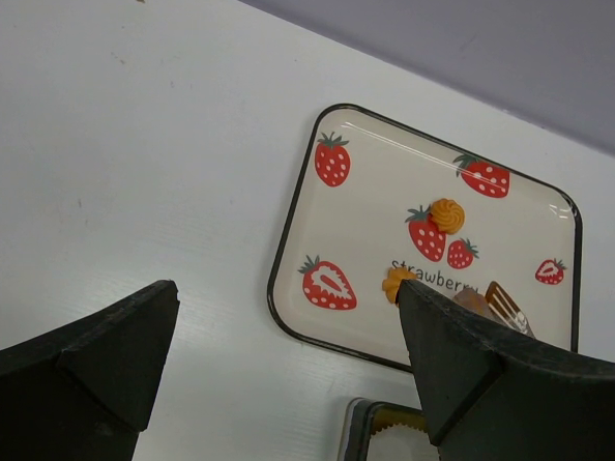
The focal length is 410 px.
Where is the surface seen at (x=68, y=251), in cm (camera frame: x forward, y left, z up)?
(35.3, 21.1, -1.8)

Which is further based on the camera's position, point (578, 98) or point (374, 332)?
point (578, 98)

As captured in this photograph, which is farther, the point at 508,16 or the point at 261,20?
the point at 261,20

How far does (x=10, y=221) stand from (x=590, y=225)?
0.65 meters

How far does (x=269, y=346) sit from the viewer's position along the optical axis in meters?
0.37

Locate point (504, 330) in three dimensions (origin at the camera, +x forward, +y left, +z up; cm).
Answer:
(9.3, -4.6, -2.3)

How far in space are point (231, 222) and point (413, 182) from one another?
8.33 inches

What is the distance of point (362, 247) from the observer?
1.398ft

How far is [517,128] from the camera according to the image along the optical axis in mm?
533

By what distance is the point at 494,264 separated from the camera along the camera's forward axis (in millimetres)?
463

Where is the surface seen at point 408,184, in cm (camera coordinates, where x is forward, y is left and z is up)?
(46.2, -11.4, 5.1)

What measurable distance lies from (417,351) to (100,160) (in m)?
0.36

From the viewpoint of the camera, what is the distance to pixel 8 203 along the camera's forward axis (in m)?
0.35

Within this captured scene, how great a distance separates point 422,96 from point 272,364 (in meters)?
0.36

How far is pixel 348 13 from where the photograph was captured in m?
0.47

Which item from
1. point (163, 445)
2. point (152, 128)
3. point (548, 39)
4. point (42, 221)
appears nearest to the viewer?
point (163, 445)

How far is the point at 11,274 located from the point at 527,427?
0.40 metres

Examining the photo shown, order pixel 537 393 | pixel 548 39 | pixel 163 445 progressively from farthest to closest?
1. pixel 548 39
2. pixel 163 445
3. pixel 537 393

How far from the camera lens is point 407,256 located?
1.433 ft

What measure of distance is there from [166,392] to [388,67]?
1.435 feet

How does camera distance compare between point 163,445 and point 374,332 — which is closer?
point 163,445

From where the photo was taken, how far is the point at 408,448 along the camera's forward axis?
0.36m

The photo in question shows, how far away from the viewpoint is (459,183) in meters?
0.48
